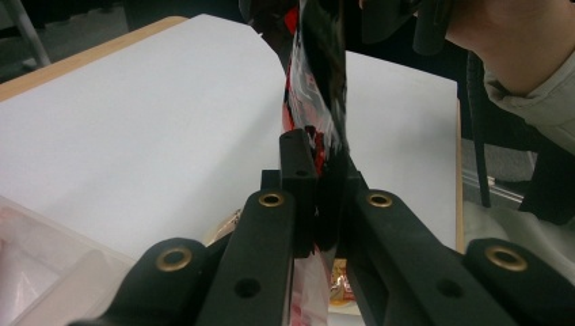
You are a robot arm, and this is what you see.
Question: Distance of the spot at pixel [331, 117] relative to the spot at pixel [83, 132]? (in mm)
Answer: 333 mm

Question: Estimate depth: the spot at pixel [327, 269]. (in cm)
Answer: 9.1 cm

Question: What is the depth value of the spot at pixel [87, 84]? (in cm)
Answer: 38.0 cm

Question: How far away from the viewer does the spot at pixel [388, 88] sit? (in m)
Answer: 0.456 m

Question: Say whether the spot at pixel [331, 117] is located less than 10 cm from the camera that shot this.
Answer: yes

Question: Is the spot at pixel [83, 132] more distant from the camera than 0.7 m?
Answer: no

